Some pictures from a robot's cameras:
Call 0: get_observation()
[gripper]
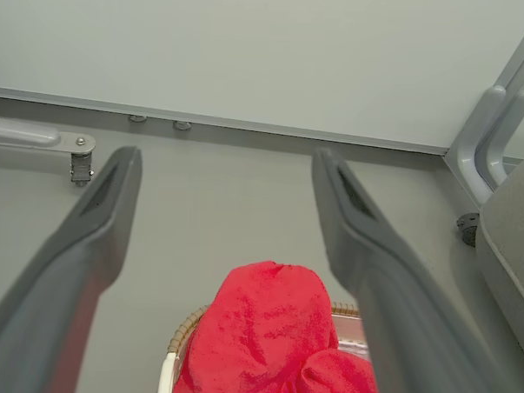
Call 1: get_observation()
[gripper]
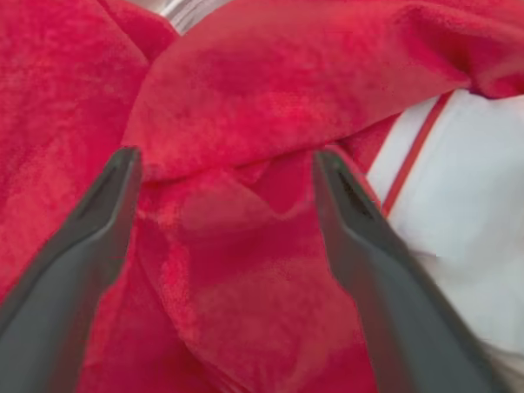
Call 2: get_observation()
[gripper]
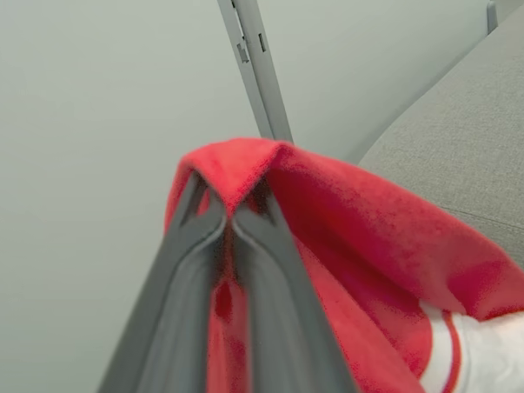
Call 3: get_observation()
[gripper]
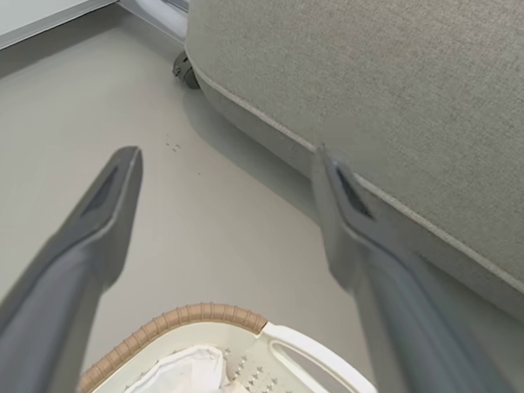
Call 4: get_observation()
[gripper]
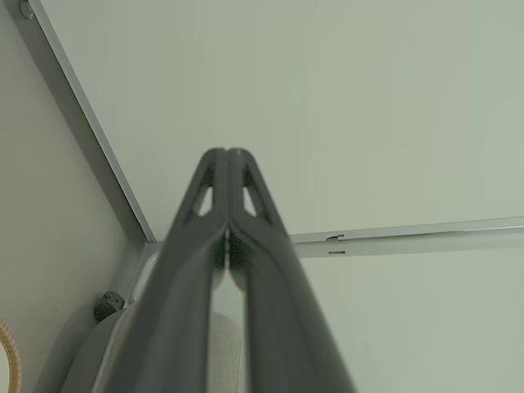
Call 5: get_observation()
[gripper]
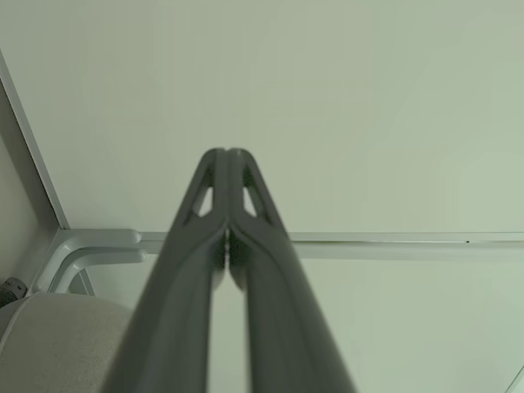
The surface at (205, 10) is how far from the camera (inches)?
23.3 inches

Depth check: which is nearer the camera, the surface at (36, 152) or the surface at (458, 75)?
the surface at (458, 75)

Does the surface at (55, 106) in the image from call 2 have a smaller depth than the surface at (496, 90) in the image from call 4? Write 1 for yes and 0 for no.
1

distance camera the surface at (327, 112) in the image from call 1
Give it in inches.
5.5 inches

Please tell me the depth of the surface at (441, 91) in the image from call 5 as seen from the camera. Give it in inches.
26.4 inches

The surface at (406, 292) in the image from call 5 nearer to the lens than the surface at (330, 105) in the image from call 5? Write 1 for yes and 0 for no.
0

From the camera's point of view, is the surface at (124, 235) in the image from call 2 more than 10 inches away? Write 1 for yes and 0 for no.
1

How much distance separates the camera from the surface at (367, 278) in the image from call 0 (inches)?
3.2 inches

